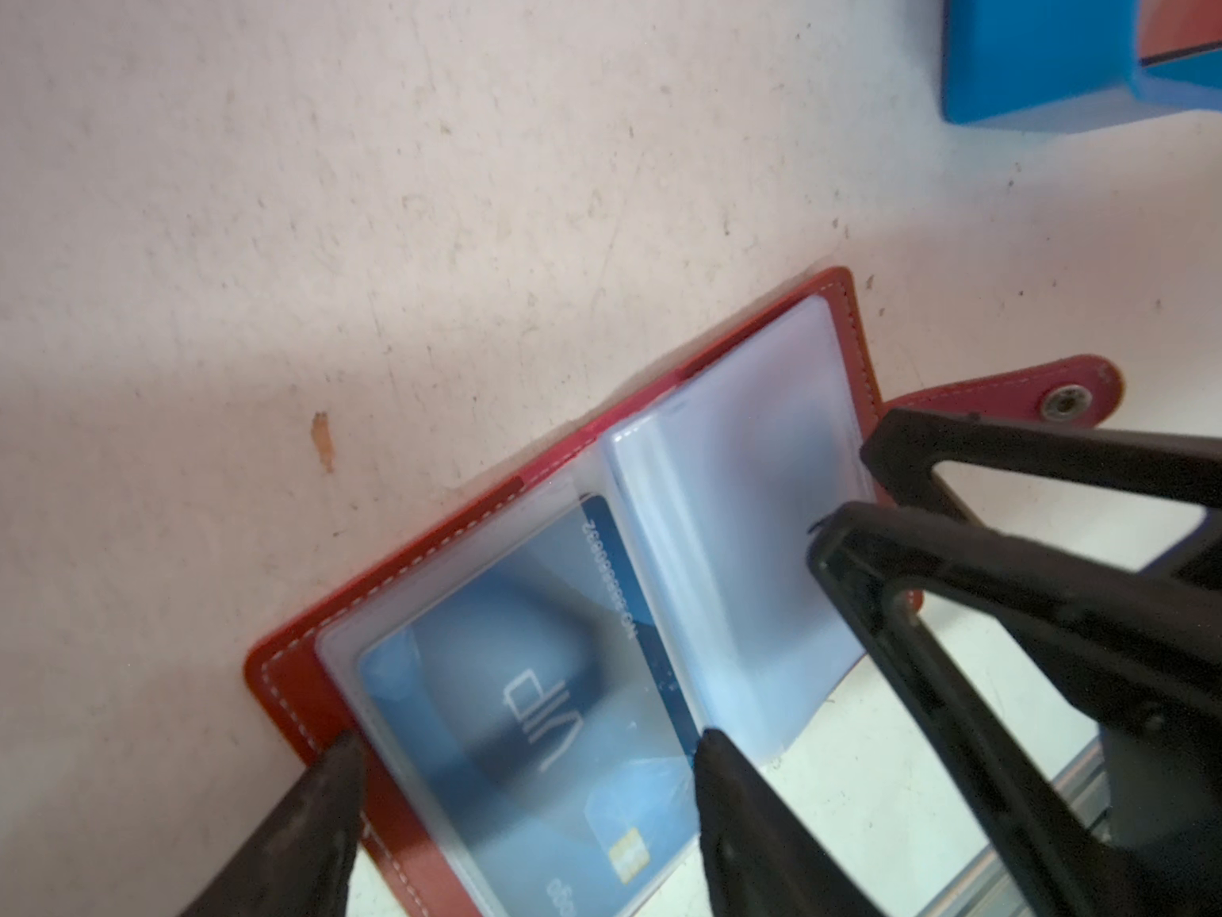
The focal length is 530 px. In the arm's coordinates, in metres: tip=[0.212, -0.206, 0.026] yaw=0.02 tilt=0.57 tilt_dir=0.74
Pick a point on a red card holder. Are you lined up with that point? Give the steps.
Red card holder: pixel (1074, 392)
Where the gripper would land: (500, 730)
Error right in the picture ≈ 0.128 m
Error up in the picture ≈ 0.061 m
Picture right, in the arm's axes = (cos(yaw), sin(yaw)) = (cos(0.02), sin(0.02)) = (1.000, 0.020)
Picture up, in the arm's axes = (-sin(yaw), cos(yaw)) = (-0.020, 1.000)
Move = error right × picture right + error up × picture up = 0.128 × (1.000, 0.020) + 0.061 × (-0.020, 1.000) = (0.127, 0.064) m
Goal = tip + move = (0.212, -0.206) + (0.127, 0.064) = (0.339, -0.142) m
Length of the move = √(0.127² + 0.064²) = 0.142 m
Lined up (within 0.02 m)? 0.142 ≥ 0.02, so no
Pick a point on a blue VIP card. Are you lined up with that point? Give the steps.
Blue VIP card: pixel (523, 692)
Where the gripper would land: (500, 730)
Error right in the picture ≈ 0.005 m
Error up in the picture ≈ 0.006 m
Picture right, in the arm's axes = (cos(yaw), sin(yaw)) = (cos(0.02), sin(0.02)) = (1.000, 0.020)
Picture up, in the arm's axes = (-sin(yaw), cos(yaw)) = (-0.020, 1.000)
Move = error right × picture right + error up × picture up = 0.005 × (1.000, 0.020) + 0.006 × (-0.020, 1.000) = (0.005, 0.006) m
Goal = tip + move = (0.212, -0.206) + (0.005, 0.006) = (0.217, -0.200) m
Length of the move = √(0.005² + 0.006²) = 0.008 m
Lined up (within 0.02 m)? 0.008 < 0.02, so yes
